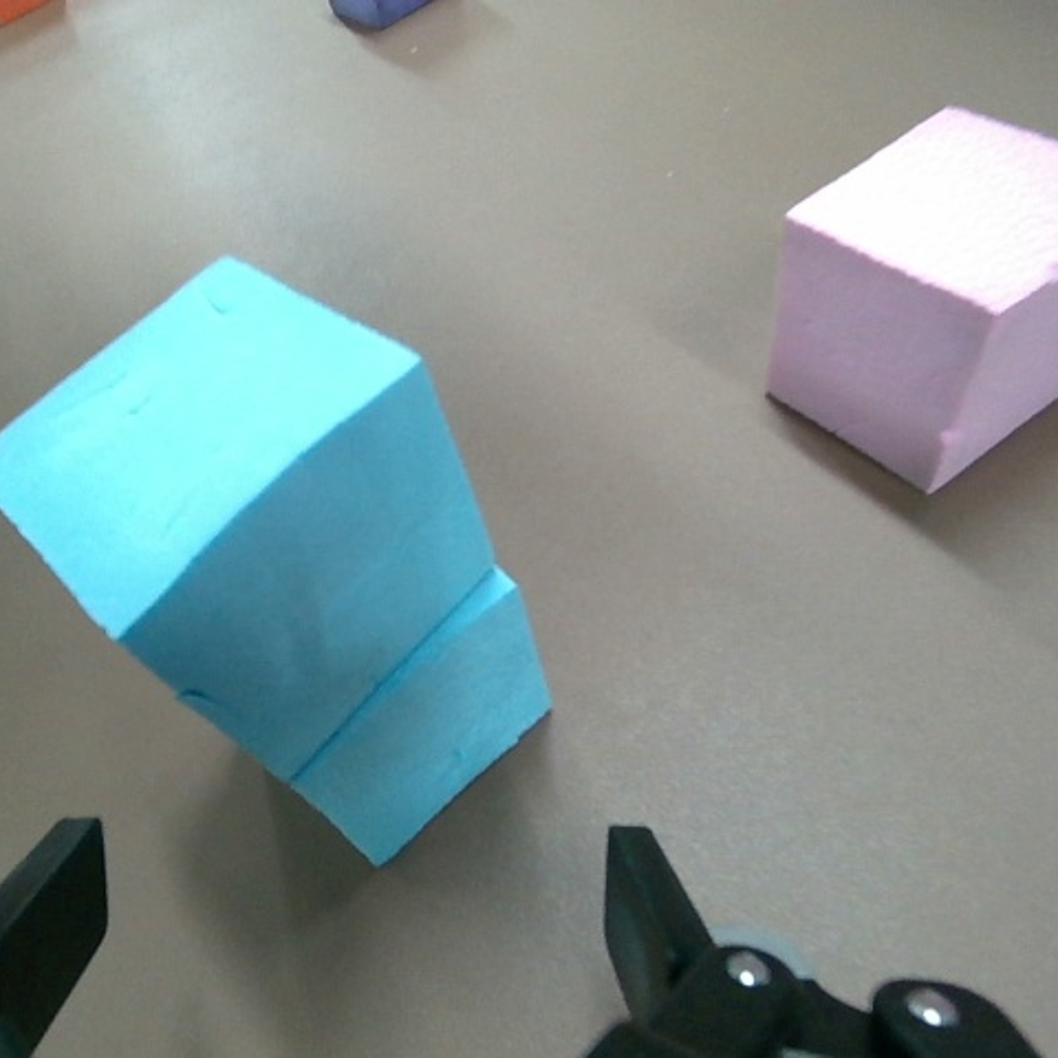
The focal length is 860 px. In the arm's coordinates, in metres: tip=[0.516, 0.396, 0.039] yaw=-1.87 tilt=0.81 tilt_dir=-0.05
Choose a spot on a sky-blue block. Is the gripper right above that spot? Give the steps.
Sky-blue block: at (241, 483)
Spot straight below the gripper: (427, 907)
Offset right in the picture ≈ 0.007 m, ignoring height (the point only appears left of the landing spot because of the viewpoint)
Offset up in the picture ≈ 0.024 m
Picture right, in the arm's axes = (cos(yaw), sin(yaw)) = (cos(-1.87), sin(-1.87)) = (-0.295, -0.956)
Picture up, in the arm's axes = (-sin(yaw), cos(yaw)) = (0.956, -0.295)
Move = offset right × picture right + offset up × picture up = 0.007 × (-0.295, -0.956) + 0.024 × (0.956, -0.295) = (0.021, -0.014) m
Goal = tip + move = (0.516, 0.396) + (0.021, -0.014) = (0.537, 0.382) m
Length of the move = √(0.021² + (-0.014)²) = 0.025 m
Lined up (within 0.02 m)? 0.025 ≥ 0.02, so no
